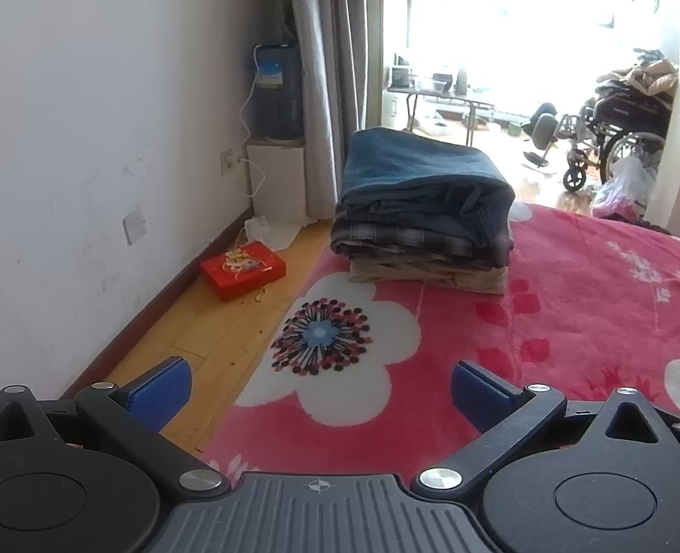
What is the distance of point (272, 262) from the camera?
136.4 cm

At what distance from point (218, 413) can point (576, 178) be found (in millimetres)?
2177

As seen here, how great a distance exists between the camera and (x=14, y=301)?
0.70 metres

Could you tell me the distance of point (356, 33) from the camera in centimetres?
139.9

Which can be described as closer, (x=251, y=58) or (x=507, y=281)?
(x=507, y=281)

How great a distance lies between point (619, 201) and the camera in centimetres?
160.3

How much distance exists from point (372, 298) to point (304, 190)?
1.11m

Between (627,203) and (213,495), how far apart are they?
6.976ft

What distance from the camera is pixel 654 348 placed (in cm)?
45.5

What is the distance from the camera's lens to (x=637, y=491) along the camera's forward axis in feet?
0.16

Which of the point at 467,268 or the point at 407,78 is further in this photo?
the point at 407,78

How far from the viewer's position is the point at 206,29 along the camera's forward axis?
1.11 metres

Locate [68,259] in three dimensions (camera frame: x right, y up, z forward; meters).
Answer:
(-0.672, 0.038, 0.844)

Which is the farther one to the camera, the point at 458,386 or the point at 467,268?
the point at 467,268

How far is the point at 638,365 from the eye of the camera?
0.43m

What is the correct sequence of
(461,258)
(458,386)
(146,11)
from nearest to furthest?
(458,386)
(461,258)
(146,11)

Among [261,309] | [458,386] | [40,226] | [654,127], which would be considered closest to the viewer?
[458,386]

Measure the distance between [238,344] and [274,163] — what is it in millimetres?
748

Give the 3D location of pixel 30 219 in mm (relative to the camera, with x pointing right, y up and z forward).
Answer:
(-689, 123, 707)

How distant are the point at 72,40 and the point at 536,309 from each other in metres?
1.08

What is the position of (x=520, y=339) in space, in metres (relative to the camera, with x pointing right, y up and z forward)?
(0.233, -0.082, 0.484)

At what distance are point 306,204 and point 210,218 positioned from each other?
15.84 inches

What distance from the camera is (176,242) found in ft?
4.15
